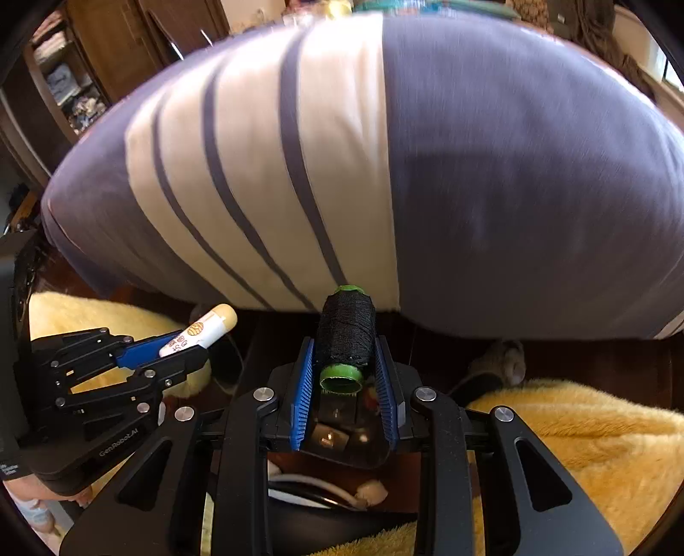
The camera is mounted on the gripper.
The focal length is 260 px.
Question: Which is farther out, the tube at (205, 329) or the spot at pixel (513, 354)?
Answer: the spot at pixel (513, 354)

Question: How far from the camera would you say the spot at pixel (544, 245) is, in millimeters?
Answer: 112 mm

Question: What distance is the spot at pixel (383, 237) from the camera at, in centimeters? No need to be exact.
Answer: 15 cm

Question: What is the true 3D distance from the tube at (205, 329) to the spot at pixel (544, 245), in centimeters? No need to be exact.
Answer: 22 cm

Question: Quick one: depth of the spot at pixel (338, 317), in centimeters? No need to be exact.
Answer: 12 cm

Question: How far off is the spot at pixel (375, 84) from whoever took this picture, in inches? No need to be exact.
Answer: 4 in

